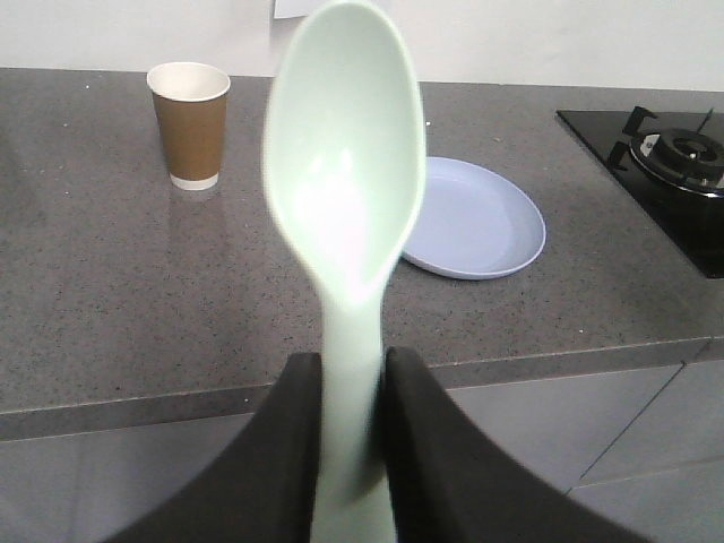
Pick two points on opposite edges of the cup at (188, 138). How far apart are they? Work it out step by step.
Real size ~ 14.7 cm
Opposite edges: (188, 62), (188, 189)
Apparent size = 189 - 62 = 127 px
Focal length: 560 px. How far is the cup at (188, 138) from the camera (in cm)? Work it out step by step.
Depth = focal length * real size / apparent size = 560 * 14.7 / 127 = 64.8 cm
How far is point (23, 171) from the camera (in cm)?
66.5
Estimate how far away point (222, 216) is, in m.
0.657
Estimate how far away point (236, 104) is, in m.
0.850
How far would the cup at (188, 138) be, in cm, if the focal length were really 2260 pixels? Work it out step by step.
Depth = focal length * real size / apparent size = 2260 * 14.7 / 127 = 261.6 cm
